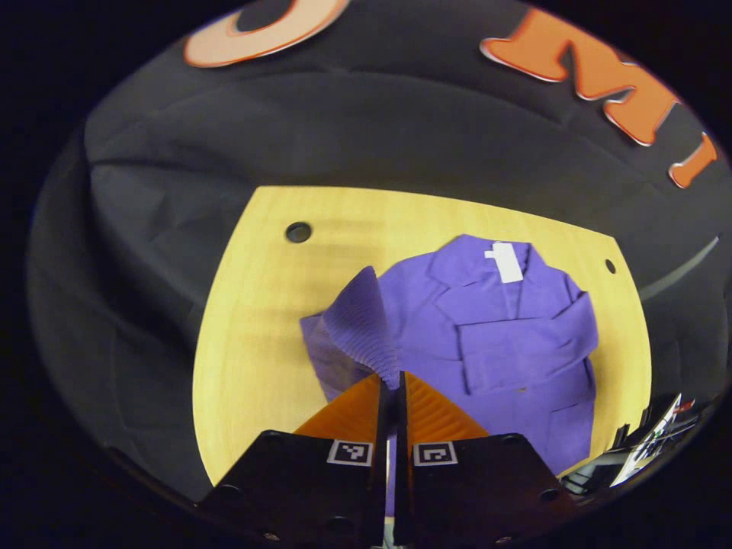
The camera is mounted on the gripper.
For this image, is pixel (480, 419) less than 0.7 meters away from the camera? Reply YES or NO.
YES
In terms of distance from the camera, does the purple garment at pixel (512, 342) exceed pixel (562, 226)? Reply YES or NO.
NO
Out of the pale wood-grain desk at pixel (254, 321) and pixel (350, 201), which one is the farther away?
pixel (350, 201)
What is the distance between the camera and pixel (395, 279)? (Unit: m) Round it.
0.42
Is pixel (537, 214) in excess of 1 meter from the lens? Reply YES or NO.
NO
How far away does pixel (241, 364) sit from the point where this was shot? (Unit: m) Round it.
0.34
Please verify whether the lens is less than 0.1 meters from pixel (571, 374). Reply YES or NO.
NO
